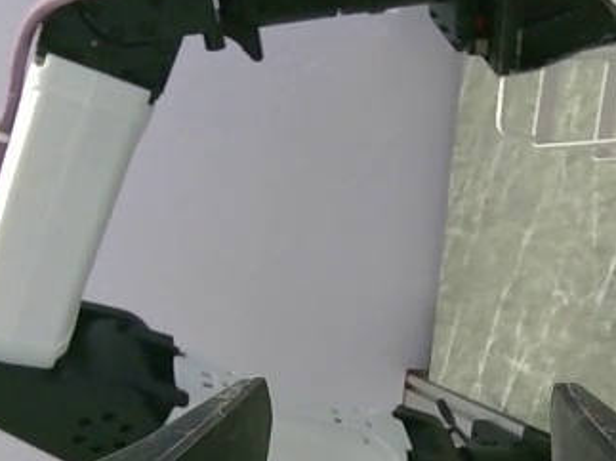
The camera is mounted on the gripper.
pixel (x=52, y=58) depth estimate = 370 millimetres
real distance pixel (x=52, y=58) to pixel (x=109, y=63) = 24 millimetres
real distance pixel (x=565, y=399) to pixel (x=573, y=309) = 521 millimetres
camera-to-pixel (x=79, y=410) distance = 458 millimetres
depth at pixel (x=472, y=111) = 848 millimetres
